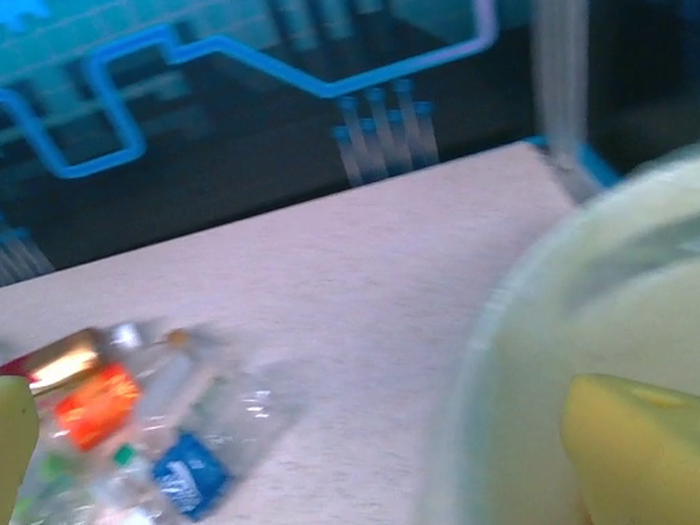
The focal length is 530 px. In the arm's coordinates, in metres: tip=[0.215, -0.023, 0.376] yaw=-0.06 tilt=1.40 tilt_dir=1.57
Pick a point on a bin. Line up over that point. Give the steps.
Bin: pixel (559, 321)
Where the gripper would land: below the image
Gap right in the image ≈ 0.077 m
Gap up in the image ≈ 0.091 m
Image right, in the arm's axes = (cos(yaw), sin(yaw)) = (cos(-0.06), sin(-0.06)) = (0.998, -0.060)
Image up, in the arm's axes = (-sin(yaw), cos(yaw)) = (0.060, 0.998)
Move = gap right × image right + gap up × image up = 0.077 × (0.998, -0.060) + 0.091 × (0.060, 0.998) = (0.082, 0.086) m
New position = tip + move = (0.215, -0.023) + (0.082, 0.086) = (0.297, 0.063) m
Distance to move = √(0.082² + 0.086²) = 0.119 m
Lined up before moving (within 0.02 m)? 0.119 ≥ 0.02, so no
